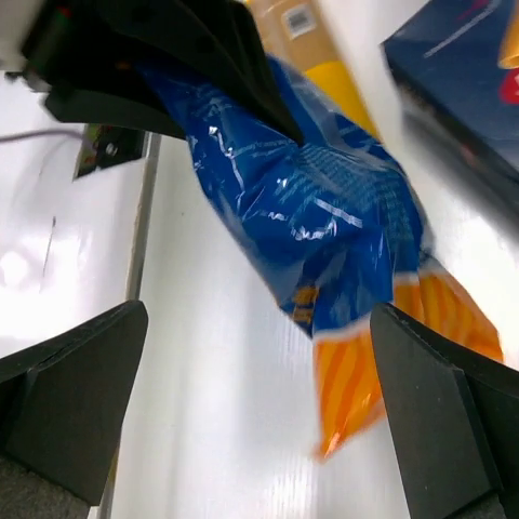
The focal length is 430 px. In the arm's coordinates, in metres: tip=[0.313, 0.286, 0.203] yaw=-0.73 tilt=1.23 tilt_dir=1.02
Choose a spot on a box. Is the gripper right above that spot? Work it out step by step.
Box: at (488, 72)
Spot straight below the gripper: (313, 331)
Error right in the picture ≈ 0.095 m
Error up in the picture ≈ 0.162 m
Picture right, in the arm's axes = (cos(yaw), sin(yaw)) = (cos(-0.73), sin(-0.73)) = (0.745, -0.667)
Picture up, in the arm's axes = (-sin(yaw), cos(yaw)) = (0.667, 0.745)
Move = error right × picture right + error up × picture up = 0.095 × (0.745, -0.667) + 0.162 × (0.667, 0.745) = (0.179, 0.057) m
New position = tip + move = (0.313, 0.286) + (0.179, 0.057) = (0.492, 0.343) m
Length of the move = √(0.179² + 0.057²) = 0.188 m
Lined up (within 0.02 m)? 0.188 ≥ 0.02, so no
